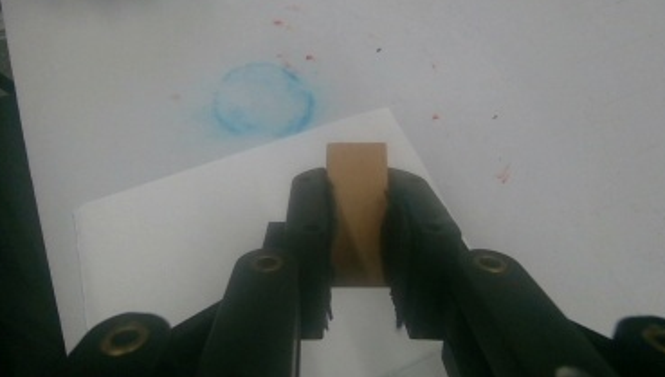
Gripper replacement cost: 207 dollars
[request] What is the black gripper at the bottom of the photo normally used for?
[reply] Grasping and holding objects
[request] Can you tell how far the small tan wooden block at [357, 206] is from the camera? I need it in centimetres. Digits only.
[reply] 9.8
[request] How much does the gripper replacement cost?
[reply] 207 dollars
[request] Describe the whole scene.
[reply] A black gripper holds a tan block between its two fingers above a sheet of white paper. The paper lies on a pale surface that has a blue ring-shaped stain and scattered reddish specks. A dark area is visible along the left edge.
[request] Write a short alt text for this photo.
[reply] Black gripper holding a tan block over white paper
